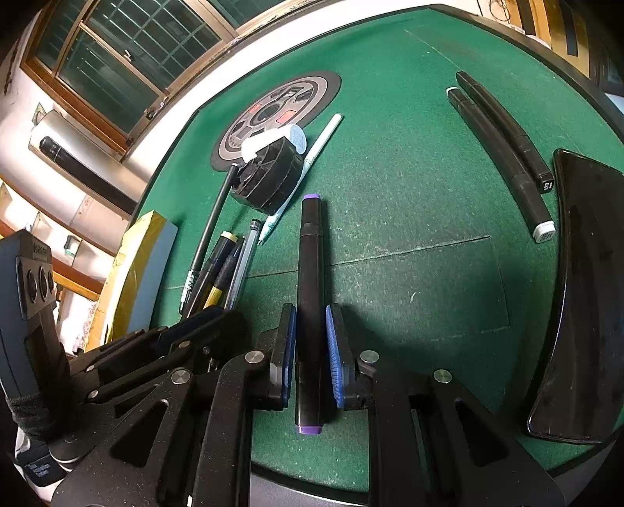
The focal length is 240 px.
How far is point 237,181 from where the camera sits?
0.617 feet

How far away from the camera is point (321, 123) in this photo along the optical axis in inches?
8.61

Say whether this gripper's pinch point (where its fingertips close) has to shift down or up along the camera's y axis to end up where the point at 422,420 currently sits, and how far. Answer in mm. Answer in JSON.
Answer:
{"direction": "down", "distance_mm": 19}

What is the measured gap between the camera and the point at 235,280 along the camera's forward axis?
0.551 ft

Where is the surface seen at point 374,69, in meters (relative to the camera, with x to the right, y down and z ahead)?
(0.084, -0.234, 0.229)

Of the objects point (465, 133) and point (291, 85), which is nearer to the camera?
point (465, 133)

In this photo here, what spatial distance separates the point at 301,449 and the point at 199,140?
0.532m

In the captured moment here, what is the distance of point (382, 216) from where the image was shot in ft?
0.455

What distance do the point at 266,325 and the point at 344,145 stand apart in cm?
15.2

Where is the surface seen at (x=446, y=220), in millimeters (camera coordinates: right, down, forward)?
(76, -19, 116)

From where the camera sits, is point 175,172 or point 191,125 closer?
point 175,172

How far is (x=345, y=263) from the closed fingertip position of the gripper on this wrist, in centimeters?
3.9

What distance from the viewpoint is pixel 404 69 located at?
0.201 metres

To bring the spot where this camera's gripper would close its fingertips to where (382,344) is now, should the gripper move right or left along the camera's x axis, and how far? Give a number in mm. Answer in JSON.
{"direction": "right", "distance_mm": 35}

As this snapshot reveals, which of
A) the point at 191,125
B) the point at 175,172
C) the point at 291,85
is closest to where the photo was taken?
the point at 291,85

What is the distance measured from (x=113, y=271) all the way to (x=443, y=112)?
0.494m

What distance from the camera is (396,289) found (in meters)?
0.116

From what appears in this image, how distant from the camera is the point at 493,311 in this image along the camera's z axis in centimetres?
8.5

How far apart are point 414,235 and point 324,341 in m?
0.075

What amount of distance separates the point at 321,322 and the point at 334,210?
0.250 feet

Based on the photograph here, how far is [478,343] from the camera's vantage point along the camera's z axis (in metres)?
0.083

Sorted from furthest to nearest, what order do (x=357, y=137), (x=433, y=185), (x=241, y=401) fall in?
(x=357, y=137)
(x=433, y=185)
(x=241, y=401)

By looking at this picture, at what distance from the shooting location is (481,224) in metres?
0.104

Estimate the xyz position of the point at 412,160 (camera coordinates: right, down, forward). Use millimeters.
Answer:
(71, -65, 145)

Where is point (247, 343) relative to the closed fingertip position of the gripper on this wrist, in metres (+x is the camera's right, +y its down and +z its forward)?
(-0.041, 0.022, 0.017)

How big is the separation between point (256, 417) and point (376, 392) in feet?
0.320

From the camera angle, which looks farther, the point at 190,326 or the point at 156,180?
the point at 156,180
